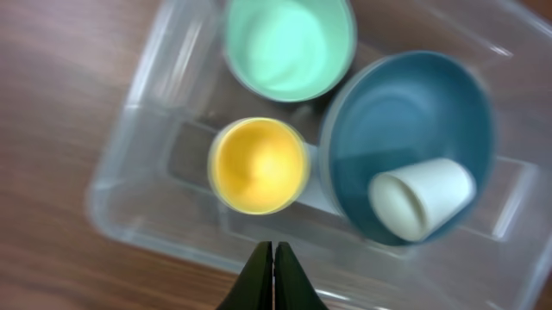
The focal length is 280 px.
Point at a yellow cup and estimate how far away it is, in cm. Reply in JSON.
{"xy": [260, 164], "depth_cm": 28.6}
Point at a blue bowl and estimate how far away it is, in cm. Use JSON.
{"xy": [409, 117], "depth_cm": 32.9}
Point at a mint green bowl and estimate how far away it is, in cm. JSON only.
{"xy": [290, 35], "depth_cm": 29.5}
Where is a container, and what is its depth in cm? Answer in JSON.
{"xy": [479, 269], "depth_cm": 30.3}
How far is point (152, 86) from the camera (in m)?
0.189
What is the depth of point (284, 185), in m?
0.249
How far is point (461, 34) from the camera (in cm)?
26.2
